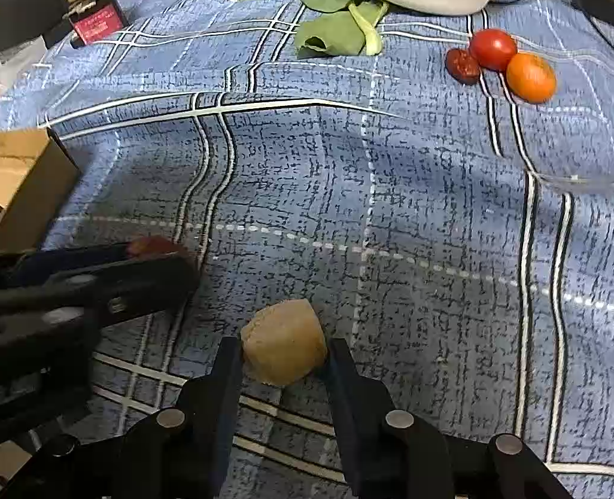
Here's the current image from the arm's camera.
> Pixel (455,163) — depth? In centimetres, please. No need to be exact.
The camera is 13cm from pixel (455,163).
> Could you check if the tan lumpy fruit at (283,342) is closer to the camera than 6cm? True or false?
false
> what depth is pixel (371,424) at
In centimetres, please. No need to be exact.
That's 8cm.
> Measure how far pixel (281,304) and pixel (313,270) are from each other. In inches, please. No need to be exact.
That's roughly 1in.
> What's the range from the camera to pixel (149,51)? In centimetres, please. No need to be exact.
The depth is 27cm.
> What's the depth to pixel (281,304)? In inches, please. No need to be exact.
Maybe 5in.
